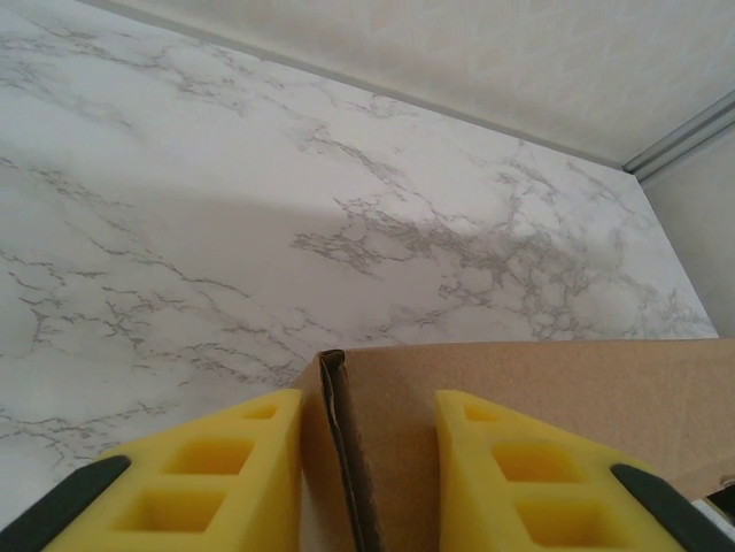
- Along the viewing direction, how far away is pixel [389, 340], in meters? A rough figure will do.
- Approximately 0.29 m
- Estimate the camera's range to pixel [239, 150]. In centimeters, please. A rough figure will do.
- Approximately 30 cm
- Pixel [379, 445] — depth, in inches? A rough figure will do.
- Approximately 3 in
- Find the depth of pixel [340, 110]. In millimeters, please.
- Approximately 375 mm
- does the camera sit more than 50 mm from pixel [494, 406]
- Yes
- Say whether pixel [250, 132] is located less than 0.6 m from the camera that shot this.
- Yes
